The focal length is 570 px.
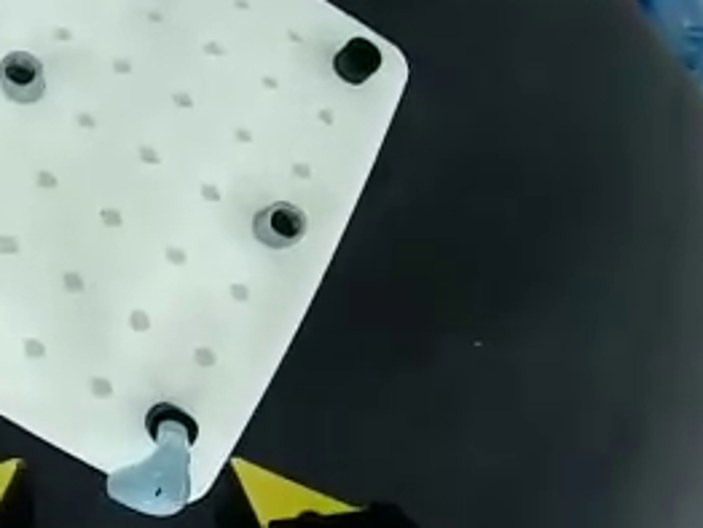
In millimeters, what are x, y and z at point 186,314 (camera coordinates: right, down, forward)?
(-43, 13, 144)

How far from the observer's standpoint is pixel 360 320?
17.5 centimetres

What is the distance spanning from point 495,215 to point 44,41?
161mm

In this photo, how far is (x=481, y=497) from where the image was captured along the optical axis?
0.636ft

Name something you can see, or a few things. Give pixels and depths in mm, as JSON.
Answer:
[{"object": "pale blue earbud", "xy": [143, 481], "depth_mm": 106}]

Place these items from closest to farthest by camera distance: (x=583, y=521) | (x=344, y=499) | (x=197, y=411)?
(x=197, y=411) < (x=344, y=499) < (x=583, y=521)

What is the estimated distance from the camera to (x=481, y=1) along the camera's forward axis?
0.725 ft

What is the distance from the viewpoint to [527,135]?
22.0 cm

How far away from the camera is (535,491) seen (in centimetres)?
20.7

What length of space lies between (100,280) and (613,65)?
264mm

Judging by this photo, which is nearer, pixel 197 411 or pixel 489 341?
pixel 197 411

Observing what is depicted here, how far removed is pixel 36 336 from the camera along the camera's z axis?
0.125 meters

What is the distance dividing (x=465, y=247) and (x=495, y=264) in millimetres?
15

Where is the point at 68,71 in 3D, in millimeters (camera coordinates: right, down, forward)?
(-74, -54, 135)

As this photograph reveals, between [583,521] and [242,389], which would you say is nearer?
[242,389]

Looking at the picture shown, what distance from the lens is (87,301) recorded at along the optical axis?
13.2 cm

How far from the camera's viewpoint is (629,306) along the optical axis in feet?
0.796

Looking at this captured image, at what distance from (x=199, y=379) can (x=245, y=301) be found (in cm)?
2.4
